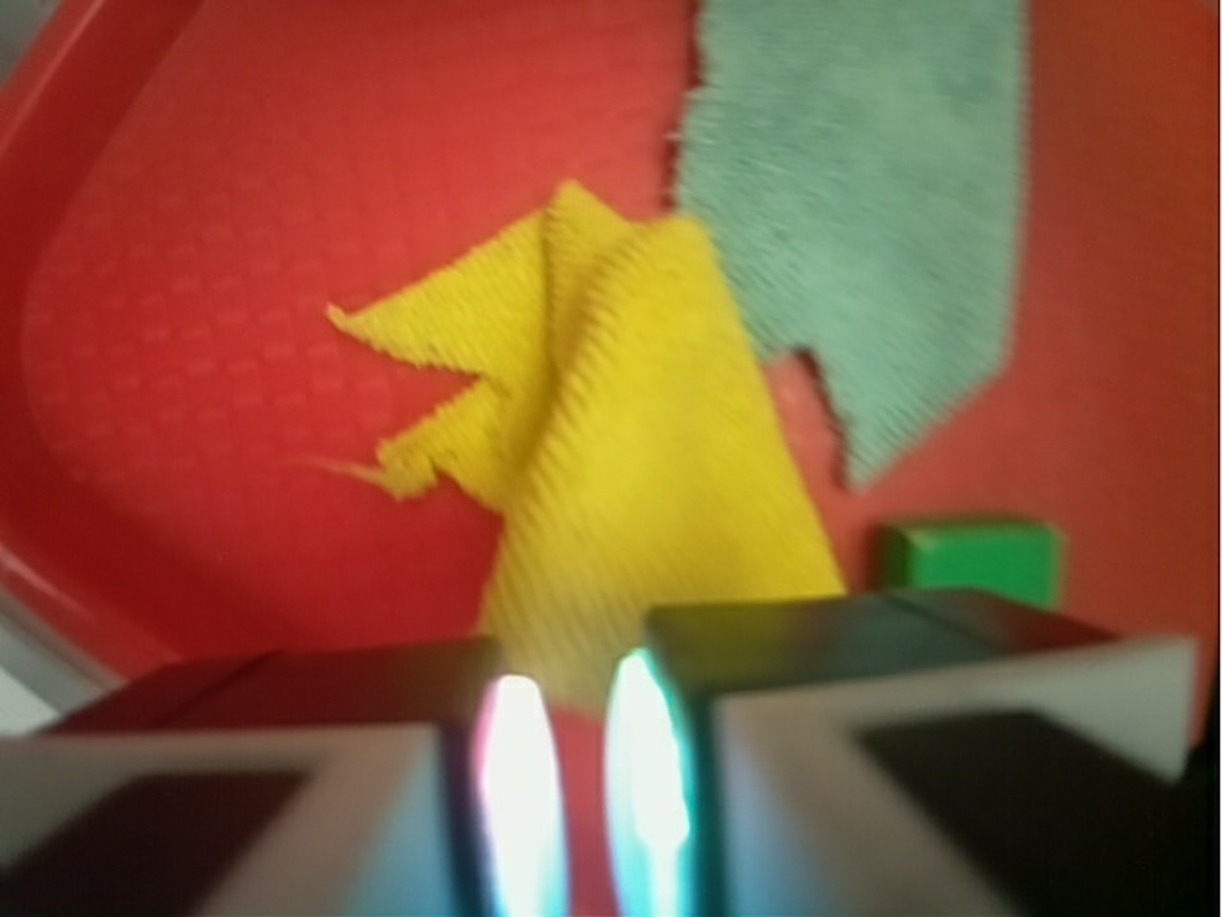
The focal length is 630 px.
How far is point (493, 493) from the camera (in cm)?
11.2
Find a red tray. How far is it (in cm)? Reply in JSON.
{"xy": [226, 167], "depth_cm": 11.0}
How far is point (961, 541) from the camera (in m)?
0.105
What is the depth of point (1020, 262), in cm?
11.3
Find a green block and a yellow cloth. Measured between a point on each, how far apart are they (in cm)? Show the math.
Green block: at (1012, 558), depth ~ 10.6 cm
Yellow cloth: at (646, 362), depth ~ 10.0 cm
Offset in the image plane ~ 7.2 cm
Depth offset = 10.6 - 10.0 = 0.6 cm
Distance = sqrt(offset in the image plane**2 + depth offset**2) = sqrt(7.2**2 + 0.6**2) = 7.2 cm
